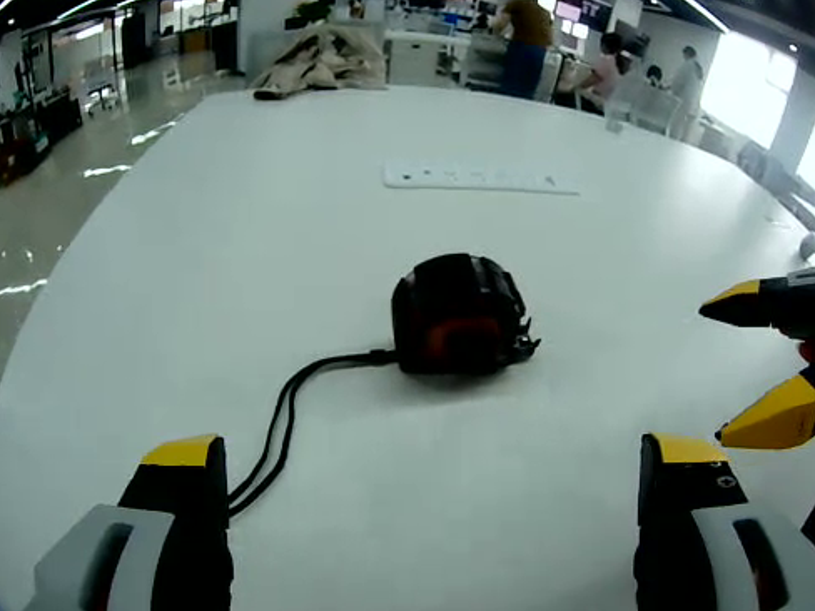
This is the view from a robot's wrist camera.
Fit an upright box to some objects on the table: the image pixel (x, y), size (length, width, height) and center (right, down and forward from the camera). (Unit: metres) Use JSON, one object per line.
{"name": "black tape measure", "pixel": [458, 313], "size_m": [0.108, 0.039, 0.085], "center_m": [0.044, 0.016, 0.239]}

